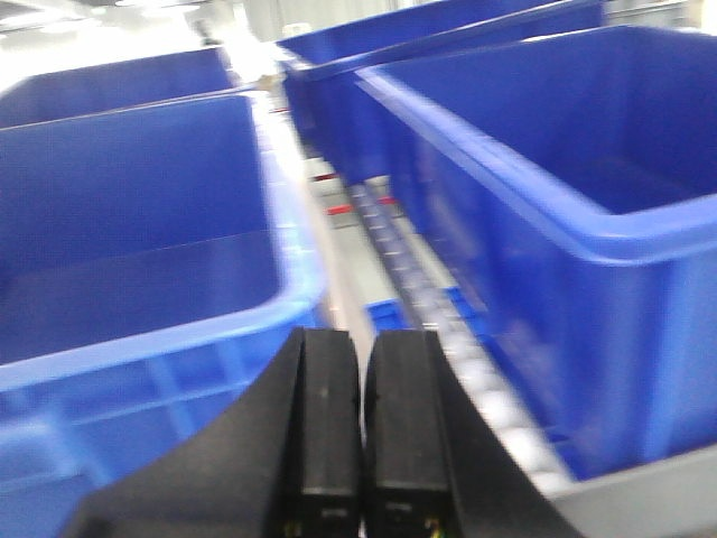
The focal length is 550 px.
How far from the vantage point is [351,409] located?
93 mm

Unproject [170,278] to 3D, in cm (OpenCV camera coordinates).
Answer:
(-18.1, 3.5, 57.4)

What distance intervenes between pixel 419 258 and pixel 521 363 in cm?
22.3

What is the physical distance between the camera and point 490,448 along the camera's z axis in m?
0.081

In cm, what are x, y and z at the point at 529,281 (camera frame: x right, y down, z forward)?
(10.8, 2.2, 32.7)

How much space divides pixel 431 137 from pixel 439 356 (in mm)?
321

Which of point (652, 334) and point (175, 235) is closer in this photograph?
point (652, 334)

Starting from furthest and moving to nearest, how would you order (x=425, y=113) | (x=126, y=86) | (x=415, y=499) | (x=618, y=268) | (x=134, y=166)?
(x=126, y=86) → (x=134, y=166) → (x=425, y=113) → (x=618, y=268) → (x=415, y=499)

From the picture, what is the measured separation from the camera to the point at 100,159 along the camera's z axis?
1.864ft

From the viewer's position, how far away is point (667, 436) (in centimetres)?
28.7

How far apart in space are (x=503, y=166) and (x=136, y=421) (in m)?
0.226

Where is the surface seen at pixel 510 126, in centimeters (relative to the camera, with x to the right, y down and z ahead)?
(20.4, -14.6, 68.6)

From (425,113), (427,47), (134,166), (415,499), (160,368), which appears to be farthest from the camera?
(427,47)

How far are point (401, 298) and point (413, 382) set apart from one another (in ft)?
1.532

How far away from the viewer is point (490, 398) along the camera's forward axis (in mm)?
421

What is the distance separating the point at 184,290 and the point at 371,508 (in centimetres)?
49.8

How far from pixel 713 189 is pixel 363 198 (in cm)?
38.2

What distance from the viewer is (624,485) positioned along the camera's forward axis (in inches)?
11.64

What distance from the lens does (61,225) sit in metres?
0.587

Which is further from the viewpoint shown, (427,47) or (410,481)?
(427,47)

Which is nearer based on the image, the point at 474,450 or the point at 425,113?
the point at 474,450

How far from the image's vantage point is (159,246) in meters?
0.618

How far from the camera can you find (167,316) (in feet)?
1.678
